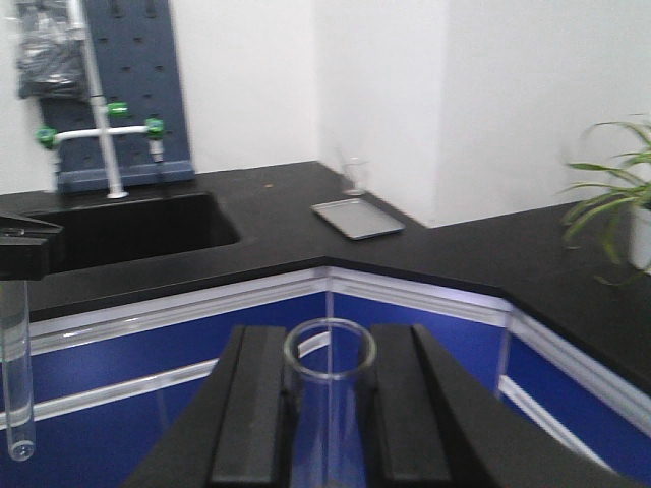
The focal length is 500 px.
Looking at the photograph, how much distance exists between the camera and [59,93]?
1347mm

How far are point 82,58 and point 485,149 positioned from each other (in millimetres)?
1073

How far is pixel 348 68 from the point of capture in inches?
57.47

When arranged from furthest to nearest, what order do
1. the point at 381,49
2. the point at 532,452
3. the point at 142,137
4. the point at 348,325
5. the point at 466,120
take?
the point at 142,137
the point at 381,49
the point at 466,120
the point at 348,325
the point at 532,452

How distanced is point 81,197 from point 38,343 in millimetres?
629

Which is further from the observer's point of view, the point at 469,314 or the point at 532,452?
the point at 469,314

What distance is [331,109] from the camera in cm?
162.8

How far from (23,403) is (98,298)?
0.644 metres

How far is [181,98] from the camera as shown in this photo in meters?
1.528

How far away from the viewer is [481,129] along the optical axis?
1.159 m

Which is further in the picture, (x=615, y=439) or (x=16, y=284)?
(x=615, y=439)

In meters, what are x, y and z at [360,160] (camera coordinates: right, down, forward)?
(0.097, -0.195, 1.444)

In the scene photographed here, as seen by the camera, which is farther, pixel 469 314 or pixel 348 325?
pixel 469 314

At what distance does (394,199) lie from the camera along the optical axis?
1342 millimetres

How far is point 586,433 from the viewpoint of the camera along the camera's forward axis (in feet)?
2.815

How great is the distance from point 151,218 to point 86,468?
65.1 cm

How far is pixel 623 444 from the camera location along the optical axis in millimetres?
789

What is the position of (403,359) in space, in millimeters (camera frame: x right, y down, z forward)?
(15, 26, 100)

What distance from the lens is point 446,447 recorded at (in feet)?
0.258

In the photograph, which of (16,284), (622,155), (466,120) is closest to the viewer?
(16,284)

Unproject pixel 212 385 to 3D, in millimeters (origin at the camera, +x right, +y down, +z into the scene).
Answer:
(-21, 29, 92)

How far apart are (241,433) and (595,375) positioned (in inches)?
33.79

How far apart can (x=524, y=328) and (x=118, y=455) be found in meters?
0.864
